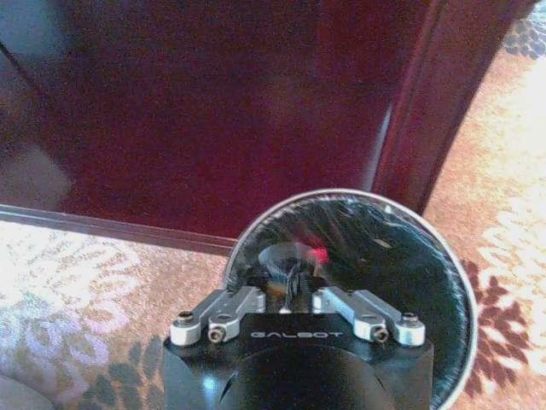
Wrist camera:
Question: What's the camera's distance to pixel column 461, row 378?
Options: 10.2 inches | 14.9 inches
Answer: 10.2 inches

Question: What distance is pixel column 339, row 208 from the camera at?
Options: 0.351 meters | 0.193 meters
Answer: 0.351 meters

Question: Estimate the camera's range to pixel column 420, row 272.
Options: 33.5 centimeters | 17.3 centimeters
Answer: 33.5 centimeters

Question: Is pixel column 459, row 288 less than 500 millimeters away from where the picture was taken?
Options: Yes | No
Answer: Yes

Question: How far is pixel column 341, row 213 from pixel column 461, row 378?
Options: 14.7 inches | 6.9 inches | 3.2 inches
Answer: 6.9 inches

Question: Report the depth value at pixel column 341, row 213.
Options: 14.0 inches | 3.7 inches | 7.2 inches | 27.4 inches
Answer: 14.0 inches

